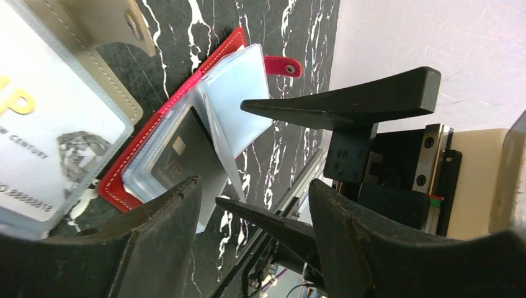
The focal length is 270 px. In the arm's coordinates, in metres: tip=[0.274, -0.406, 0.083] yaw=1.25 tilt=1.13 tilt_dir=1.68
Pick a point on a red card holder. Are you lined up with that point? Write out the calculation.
Red card holder: at (280, 65)
Where the gripper would land, going straight down: (174, 159)
Error right in the image ~ 0.127 m
Error up in the image ~ 0.039 m
Image right, in the arm's axes = (cos(yaw), sin(yaw)) = (cos(1.25), sin(1.25)) = (0.315, 0.949)
Image up, in the arm's axes = (-sin(yaw), cos(yaw)) = (-0.949, 0.315)
Move = error right * image right + error up * image up = 0.127 * (0.315, 0.949) + 0.039 * (-0.949, 0.315) = (0.003, 0.133) m
Target = tip + move = (0.274, -0.406) + (0.003, 0.133) = (0.277, -0.273) m
Length of the move = sqrt(0.003**2 + 0.133**2) = 0.133 m
Lined up (within 0.02 m)? 0.133 >= 0.02, so no
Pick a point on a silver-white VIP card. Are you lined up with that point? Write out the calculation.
Silver-white VIP card: at (64, 128)
Where the gripper would land, going straight down: (174, 159)
Error right in the image ~ -0.056 m
Error up in the image ~ 0.042 m
Image right, in the arm's axes = (cos(yaw), sin(yaw)) = (cos(1.25), sin(1.25)) = (0.315, 0.949)
Image up, in the arm's axes = (-sin(yaw), cos(yaw)) = (-0.949, 0.315)
Move = error right * image right + error up * image up = -0.056 * (0.315, 0.949) + 0.042 * (-0.949, 0.315) = (-0.057, -0.040) m
Target = tip + move = (0.274, -0.406) + (-0.057, -0.040) = (0.217, -0.446) m
Length of the move = sqrt((-0.057)**2 + (-0.040)**2) = 0.070 m
Lined up (within 0.02 m)? 0.070 >= 0.02, so no
